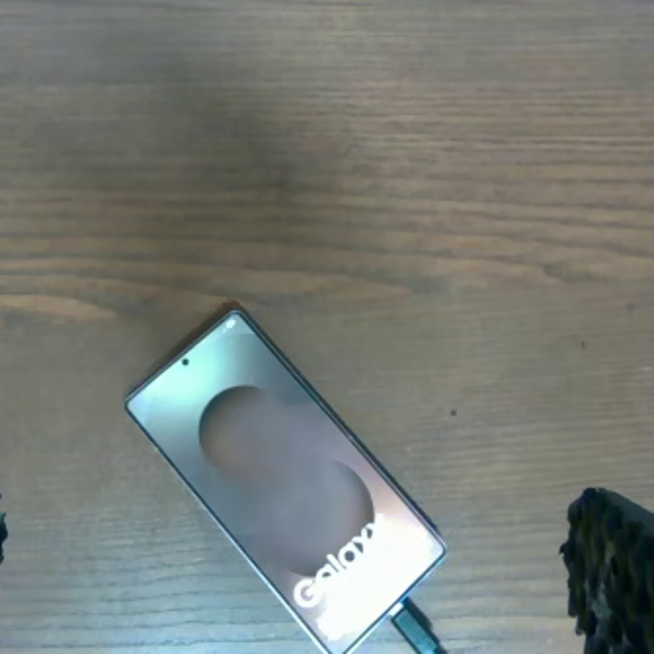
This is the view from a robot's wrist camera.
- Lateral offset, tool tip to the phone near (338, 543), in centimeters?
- Should be 2.4 cm right.
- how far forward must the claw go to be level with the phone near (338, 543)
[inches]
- I'd say 6.1 in.
